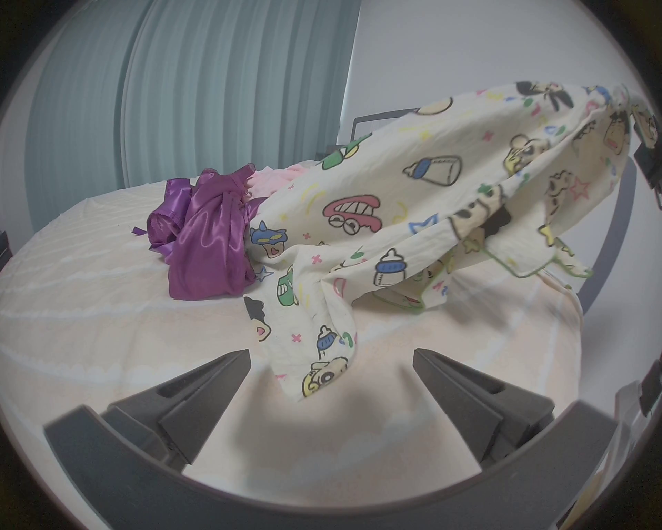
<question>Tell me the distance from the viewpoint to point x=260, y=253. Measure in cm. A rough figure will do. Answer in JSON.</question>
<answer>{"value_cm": 18}</answer>
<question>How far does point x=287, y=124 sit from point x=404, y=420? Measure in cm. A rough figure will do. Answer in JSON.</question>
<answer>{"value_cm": 167}</answer>
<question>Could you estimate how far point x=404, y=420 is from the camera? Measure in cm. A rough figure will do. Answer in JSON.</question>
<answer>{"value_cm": 9}</answer>
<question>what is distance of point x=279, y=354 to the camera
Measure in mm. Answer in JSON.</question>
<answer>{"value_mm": 122}</answer>
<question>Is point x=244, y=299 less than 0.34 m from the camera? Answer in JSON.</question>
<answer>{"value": true}</answer>
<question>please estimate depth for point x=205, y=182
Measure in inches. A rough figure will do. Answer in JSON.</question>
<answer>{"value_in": 7}</answer>
